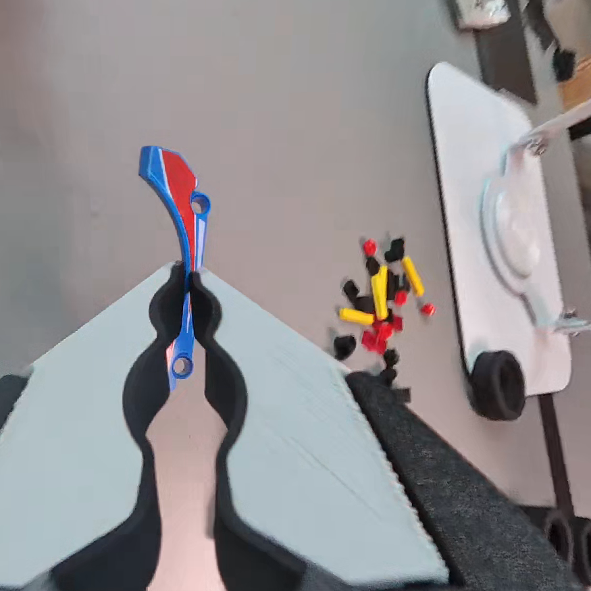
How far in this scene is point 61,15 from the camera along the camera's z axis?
185 mm

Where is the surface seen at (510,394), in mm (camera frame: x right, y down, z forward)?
(128, 63, 370)

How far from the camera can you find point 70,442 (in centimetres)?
7.6

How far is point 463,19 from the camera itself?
1.416 feet

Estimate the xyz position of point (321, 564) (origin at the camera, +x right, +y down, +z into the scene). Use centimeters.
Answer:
(0.2, 3.3, 6.6)

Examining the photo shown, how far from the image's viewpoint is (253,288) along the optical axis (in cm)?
23.3

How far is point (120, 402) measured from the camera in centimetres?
8.5

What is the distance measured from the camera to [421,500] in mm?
77

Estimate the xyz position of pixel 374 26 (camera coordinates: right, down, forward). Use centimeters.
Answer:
(4.2, -16.0, 35.0)

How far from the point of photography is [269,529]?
0.069m

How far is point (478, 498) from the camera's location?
3.10 inches

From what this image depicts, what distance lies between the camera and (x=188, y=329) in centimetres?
14.6
